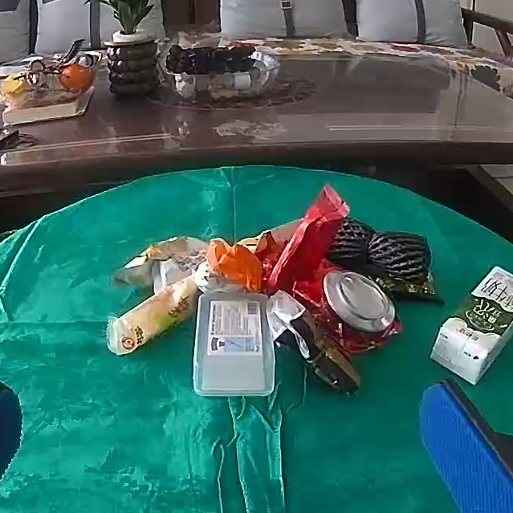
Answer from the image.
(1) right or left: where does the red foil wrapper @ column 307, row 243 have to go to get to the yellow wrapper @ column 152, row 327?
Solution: left
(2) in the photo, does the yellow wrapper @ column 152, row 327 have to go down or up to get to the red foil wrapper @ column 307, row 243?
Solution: up
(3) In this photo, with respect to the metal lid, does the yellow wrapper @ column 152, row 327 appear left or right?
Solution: left
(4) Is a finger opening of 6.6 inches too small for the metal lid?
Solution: No.
